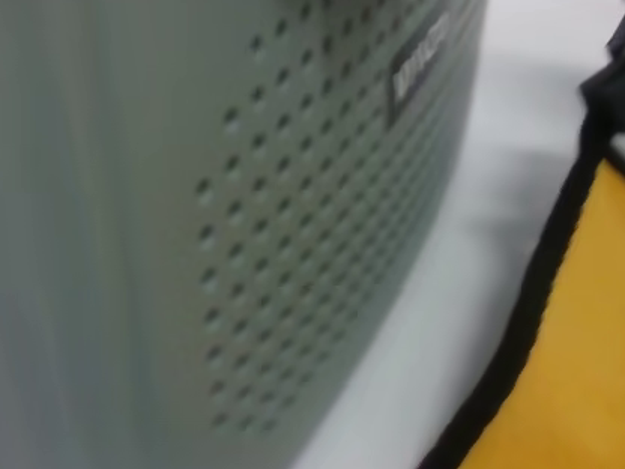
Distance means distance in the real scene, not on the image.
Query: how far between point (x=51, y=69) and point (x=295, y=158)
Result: It comes to 85 millimeters.
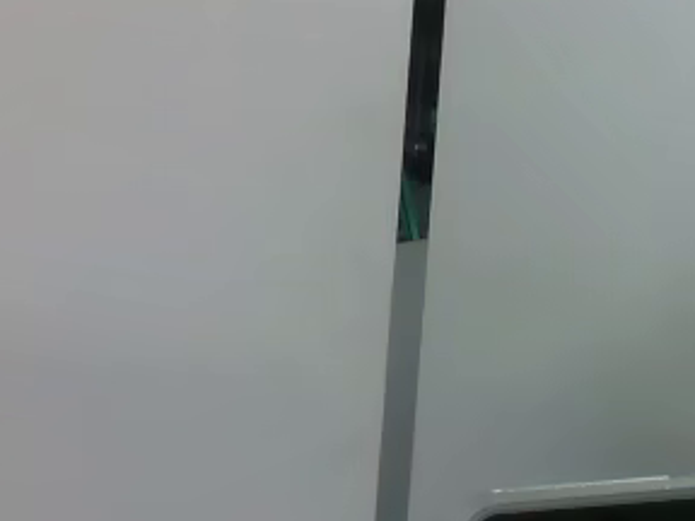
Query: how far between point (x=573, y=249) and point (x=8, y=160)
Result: It comes to 807 millimeters.
